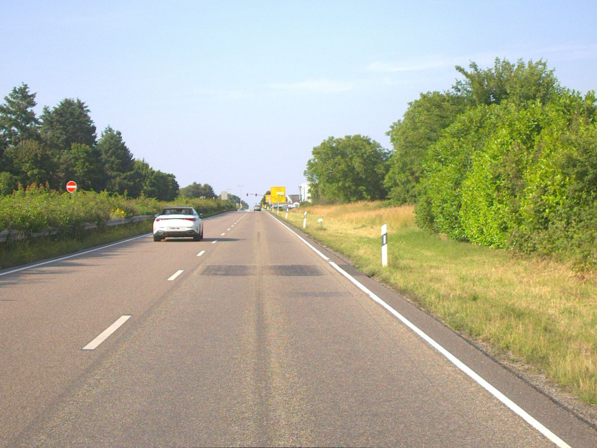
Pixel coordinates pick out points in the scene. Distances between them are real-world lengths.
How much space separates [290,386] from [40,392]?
81.5 inches

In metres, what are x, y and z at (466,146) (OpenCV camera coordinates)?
(5.78, -2.64, 43.98)

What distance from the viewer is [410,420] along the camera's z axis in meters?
9.08

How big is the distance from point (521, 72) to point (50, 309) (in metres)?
38.7

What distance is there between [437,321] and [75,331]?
483 cm

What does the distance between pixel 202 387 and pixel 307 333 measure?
4623 mm

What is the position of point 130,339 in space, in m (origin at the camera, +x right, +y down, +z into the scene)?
(-1.87, 1.27, 14.16)

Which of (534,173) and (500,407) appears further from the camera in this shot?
(534,173)

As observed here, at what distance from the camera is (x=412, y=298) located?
21128 mm

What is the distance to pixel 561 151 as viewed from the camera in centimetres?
3293

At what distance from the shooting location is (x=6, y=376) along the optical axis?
11182 mm

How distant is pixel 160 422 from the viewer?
892 cm

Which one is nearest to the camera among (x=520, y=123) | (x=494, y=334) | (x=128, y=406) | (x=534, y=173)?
(x=128, y=406)

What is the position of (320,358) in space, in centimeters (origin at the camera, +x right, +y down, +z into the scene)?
(22, 131, 1253)

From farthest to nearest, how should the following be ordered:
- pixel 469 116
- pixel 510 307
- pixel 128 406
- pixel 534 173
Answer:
pixel 469 116, pixel 534 173, pixel 510 307, pixel 128 406

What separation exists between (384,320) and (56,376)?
21.6 feet

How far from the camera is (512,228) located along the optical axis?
36.1 meters

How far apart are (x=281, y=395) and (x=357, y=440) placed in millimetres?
1986

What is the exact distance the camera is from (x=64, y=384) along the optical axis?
1068 cm

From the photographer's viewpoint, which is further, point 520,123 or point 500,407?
point 520,123

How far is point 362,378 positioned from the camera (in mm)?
11289

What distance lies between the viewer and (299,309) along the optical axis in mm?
18452

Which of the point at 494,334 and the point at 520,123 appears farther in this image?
the point at 520,123
